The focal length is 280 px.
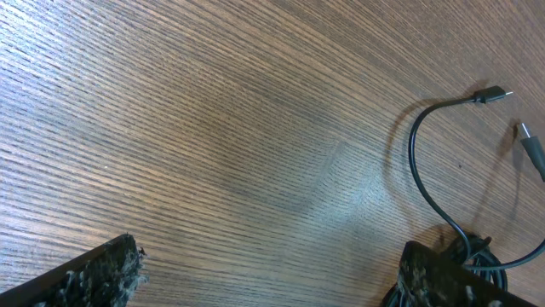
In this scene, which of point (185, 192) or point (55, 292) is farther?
point (185, 192)

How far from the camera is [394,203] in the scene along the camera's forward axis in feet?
0.63

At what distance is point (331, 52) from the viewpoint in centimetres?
14.9

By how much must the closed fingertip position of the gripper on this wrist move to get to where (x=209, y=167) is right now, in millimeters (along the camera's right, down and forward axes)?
(-31, -27, 42)

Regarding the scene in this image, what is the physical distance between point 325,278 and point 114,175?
14.2cm

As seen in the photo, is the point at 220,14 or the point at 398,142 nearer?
the point at 220,14

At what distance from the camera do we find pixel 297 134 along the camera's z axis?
0.15 m

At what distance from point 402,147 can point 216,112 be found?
12.5cm

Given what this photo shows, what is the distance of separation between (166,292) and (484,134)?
0.815 ft

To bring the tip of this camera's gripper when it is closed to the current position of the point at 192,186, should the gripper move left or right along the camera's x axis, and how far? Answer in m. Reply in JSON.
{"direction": "left", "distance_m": 0.039}

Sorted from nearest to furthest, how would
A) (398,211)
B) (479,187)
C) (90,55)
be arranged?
(90,55)
(398,211)
(479,187)

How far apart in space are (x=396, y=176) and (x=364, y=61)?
8.0cm

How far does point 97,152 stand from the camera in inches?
4.63

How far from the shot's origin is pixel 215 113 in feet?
0.43

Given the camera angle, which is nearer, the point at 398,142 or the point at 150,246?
the point at 150,246

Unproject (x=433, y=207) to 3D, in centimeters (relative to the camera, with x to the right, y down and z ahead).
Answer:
(11.5, 3.8, 19.7)

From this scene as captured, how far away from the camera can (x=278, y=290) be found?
0.17 m

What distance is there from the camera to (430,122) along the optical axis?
0.617 ft

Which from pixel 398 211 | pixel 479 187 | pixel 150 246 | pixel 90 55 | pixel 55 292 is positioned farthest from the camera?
pixel 479 187

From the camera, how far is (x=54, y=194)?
11.5cm

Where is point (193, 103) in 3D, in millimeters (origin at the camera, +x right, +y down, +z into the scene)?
(-37, -24, 128)

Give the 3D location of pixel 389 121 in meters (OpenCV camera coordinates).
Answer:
(0.074, -0.021, 0.174)

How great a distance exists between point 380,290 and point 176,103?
19.5cm

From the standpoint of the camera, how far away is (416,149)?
189 mm

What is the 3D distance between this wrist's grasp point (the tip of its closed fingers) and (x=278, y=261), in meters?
0.08

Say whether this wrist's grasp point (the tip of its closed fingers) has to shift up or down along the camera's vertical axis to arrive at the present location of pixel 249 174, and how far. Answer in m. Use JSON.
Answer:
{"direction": "up", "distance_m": 0.023}
